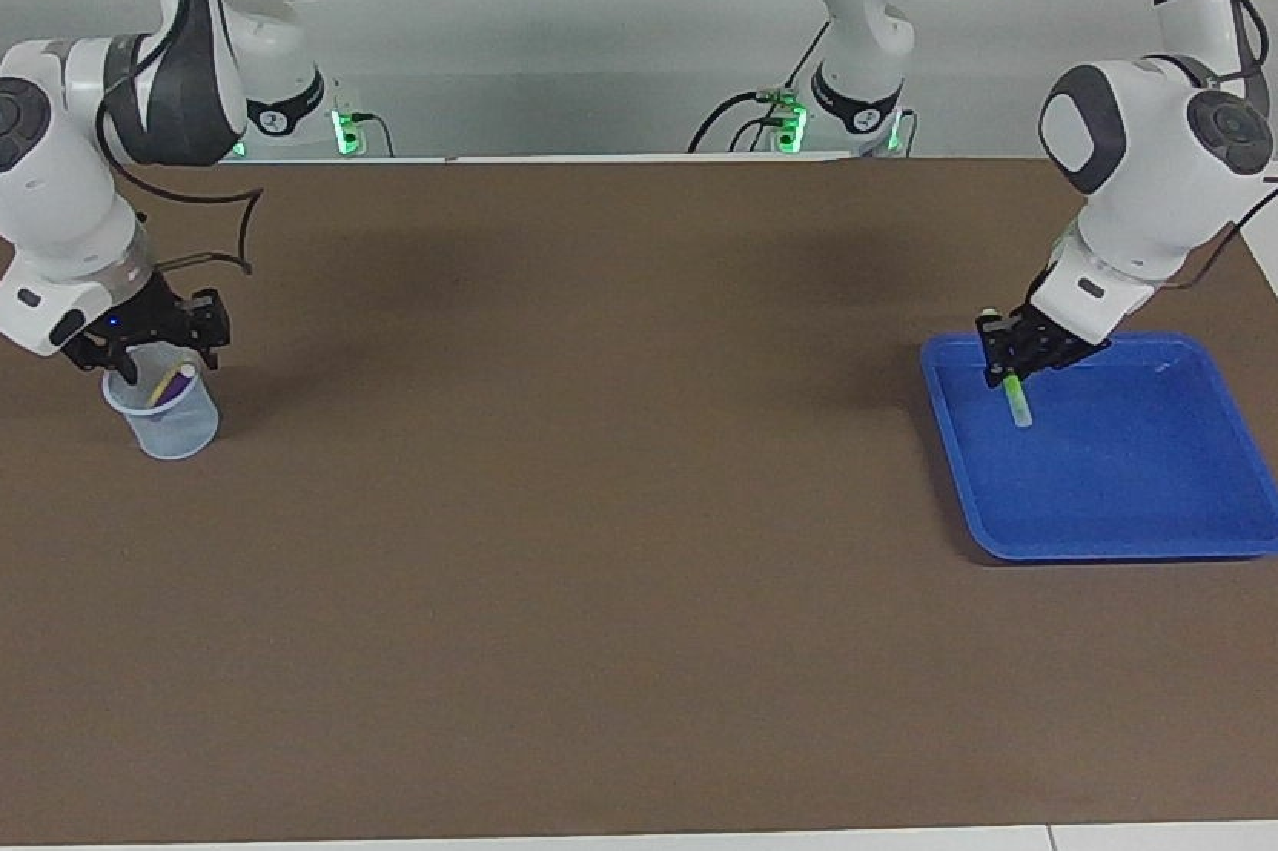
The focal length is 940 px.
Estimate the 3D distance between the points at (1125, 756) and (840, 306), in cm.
52.4
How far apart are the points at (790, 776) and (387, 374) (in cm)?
57.0
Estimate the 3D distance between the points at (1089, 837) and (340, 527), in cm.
72.0
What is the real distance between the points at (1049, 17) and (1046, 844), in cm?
159.5
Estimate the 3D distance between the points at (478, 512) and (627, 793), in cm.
29.6
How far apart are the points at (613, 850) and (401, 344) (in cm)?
55.9
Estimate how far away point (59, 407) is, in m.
1.014
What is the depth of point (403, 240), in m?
1.166
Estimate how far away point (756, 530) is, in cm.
94.5
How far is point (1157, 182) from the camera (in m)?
0.704
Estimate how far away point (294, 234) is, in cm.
116.7
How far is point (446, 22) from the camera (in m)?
1.794
